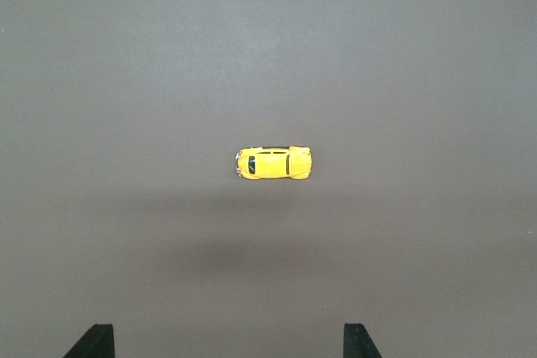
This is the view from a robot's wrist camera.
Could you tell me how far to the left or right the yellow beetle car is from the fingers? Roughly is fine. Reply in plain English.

2 cm right to line up with the yellow beetle car.

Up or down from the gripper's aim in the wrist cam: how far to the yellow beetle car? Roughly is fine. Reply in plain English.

Jog 6 cm up.

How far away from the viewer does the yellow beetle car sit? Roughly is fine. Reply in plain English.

The camera is 55 cm from the yellow beetle car.

